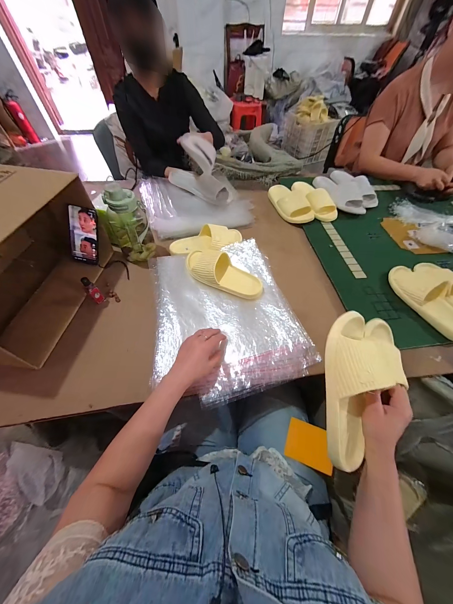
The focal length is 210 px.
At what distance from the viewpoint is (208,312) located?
576 mm

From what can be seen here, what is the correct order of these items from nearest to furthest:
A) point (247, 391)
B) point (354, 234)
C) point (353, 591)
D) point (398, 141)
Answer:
point (353, 591)
point (247, 391)
point (354, 234)
point (398, 141)

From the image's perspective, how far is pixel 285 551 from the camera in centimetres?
21.8

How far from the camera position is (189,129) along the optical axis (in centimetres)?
106.7

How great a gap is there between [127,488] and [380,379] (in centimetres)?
44.3

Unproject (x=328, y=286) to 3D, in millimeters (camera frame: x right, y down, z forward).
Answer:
(316, -49, 660)

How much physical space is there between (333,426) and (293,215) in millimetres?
720

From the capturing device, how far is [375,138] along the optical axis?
99.6cm

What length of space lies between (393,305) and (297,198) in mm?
514

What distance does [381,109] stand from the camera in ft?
3.167

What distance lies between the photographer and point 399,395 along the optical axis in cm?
37.3

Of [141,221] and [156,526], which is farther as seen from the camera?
[141,221]

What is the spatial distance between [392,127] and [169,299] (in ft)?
4.161

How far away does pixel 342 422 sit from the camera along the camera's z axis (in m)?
0.366

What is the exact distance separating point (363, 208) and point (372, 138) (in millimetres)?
441

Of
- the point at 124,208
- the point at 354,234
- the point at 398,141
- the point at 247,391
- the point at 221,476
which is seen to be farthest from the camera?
the point at 398,141

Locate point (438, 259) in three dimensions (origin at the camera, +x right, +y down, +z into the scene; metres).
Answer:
(0.744, -0.149, 0.751)

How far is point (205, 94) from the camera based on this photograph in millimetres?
1920

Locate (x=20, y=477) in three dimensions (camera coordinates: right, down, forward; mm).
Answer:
(-797, 679, 828)

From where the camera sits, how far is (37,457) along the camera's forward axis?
0.864 metres

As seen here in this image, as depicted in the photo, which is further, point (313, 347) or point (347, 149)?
point (347, 149)

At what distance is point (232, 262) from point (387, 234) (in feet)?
2.071

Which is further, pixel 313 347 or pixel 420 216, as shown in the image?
pixel 420 216
